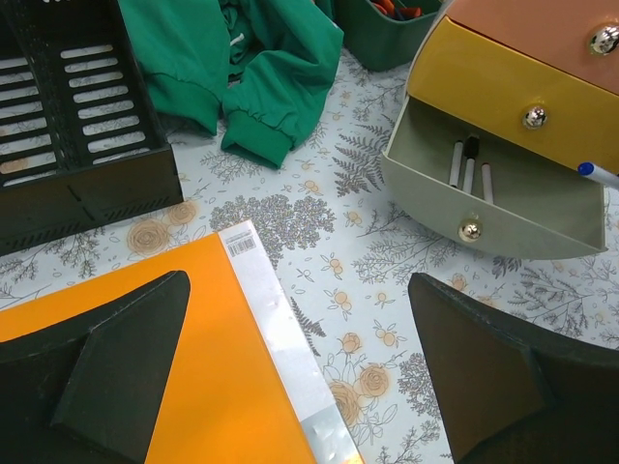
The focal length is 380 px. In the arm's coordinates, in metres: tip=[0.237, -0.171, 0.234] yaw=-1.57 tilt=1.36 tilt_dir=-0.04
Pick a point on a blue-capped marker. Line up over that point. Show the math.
Blue-capped marker: pixel (587, 169)
Spot straight below the gripper: (256, 363)
Error right in the image ≈ 0.216 m
Error up in the image ≈ 0.114 m
Image right, in the arm's axes = (cos(yaw), sin(yaw)) = (cos(-1.57), sin(-1.57)) = (0.001, -1.000)
Image up, in the arm's axes = (-sin(yaw), cos(yaw)) = (1.000, 0.001)
Move = error right · image right + error up · image up = 0.216 · (0.001, -1.000) + 0.114 · (1.000, 0.001) = (0.114, -0.216) m
Goal = tip + move = (0.237, -0.171) + (0.114, -0.216) = (0.351, -0.387) m
Distance to move = √(0.114² + (-0.216)²) = 0.244 m
Lined up already (within 0.02 m)? 0.244 ≥ 0.02, so no
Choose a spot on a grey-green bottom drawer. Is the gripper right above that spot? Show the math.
Grey-green bottom drawer: pixel (545, 215)
Spot straight below the gripper: (256, 363)
Error right in the image ≈ 0.293 m
Error up in the image ≈ 0.153 m
Image right, in the arm's axes = (cos(yaw), sin(yaw)) = (cos(-1.57), sin(-1.57)) = (0.001, -1.000)
Image up, in the arm's axes = (-sin(yaw), cos(yaw)) = (1.000, 0.001)
Move = error right · image right + error up · image up = 0.293 · (0.001, -1.000) + 0.153 · (1.000, 0.001) = (0.153, -0.293) m
Goal = tip + move = (0.237, -0.171) + (0.153, -0.293) = (0.390, -0.464) m
Distance to move = √(0.153² + (-0.293)²) = 0.331 m
Lined up (within 0.02 m)? 0.331 ≥ 0.02, so no
